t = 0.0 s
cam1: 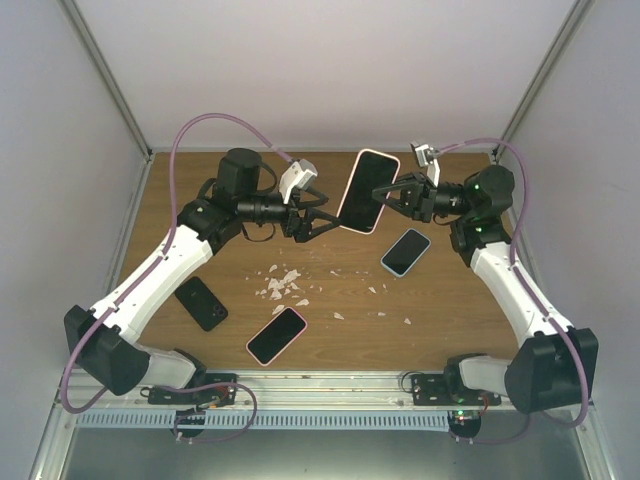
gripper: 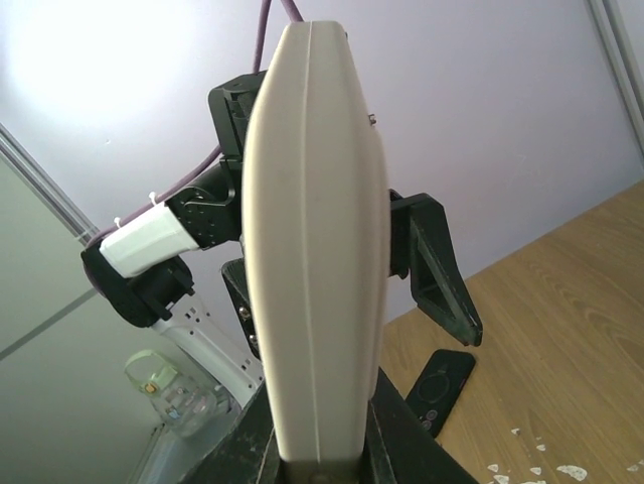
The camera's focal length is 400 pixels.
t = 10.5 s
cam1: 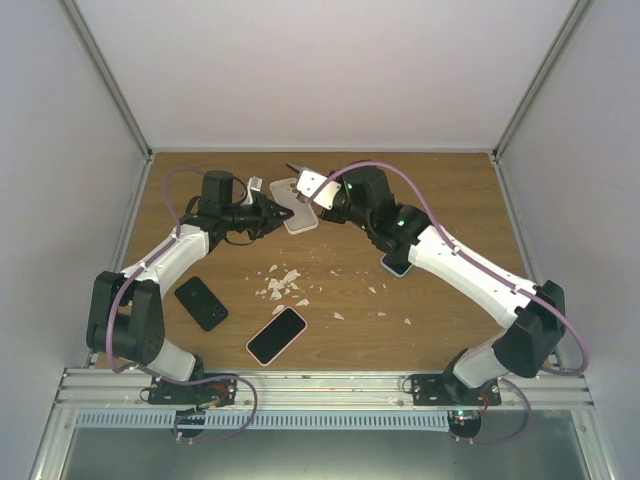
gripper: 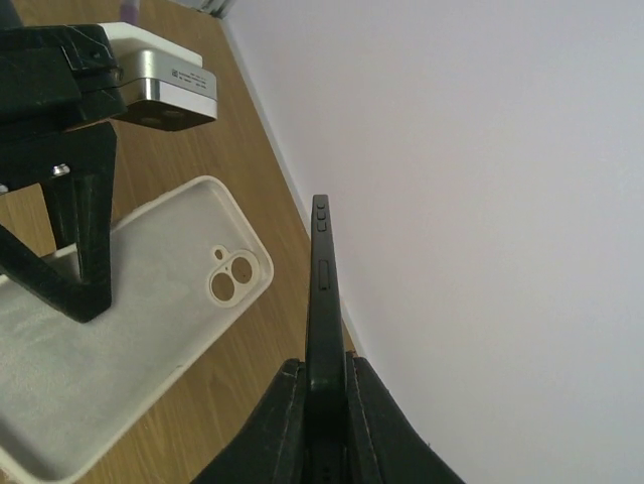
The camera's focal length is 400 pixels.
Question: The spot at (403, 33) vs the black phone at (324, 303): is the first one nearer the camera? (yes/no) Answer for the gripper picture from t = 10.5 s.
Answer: no

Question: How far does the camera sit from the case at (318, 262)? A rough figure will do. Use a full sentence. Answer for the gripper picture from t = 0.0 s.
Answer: From where the picture was taken, the case at (318, 262) is about 5 cm away.

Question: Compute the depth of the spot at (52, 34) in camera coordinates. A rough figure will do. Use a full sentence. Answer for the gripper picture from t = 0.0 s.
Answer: The spot at (52, 34) sits 68 cm from the camera.

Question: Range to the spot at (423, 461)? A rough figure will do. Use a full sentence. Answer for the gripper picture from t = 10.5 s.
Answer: The range from the camera to the spot at (423, 461) is 5 cm.

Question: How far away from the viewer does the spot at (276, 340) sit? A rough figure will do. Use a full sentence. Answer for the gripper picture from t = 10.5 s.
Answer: Relative to the camera, the spot at (276, 340) sits at a depth of 48 cm.

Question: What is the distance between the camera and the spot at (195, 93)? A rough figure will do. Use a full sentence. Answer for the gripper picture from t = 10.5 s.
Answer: The spot at (195, 93) is at a depth of 18 cm.

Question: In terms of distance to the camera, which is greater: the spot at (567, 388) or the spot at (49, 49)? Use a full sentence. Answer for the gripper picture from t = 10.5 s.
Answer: Out of the spot at (567, 388) and the spot at (49, 49), the one further from the camera is the spot at (567, 388).

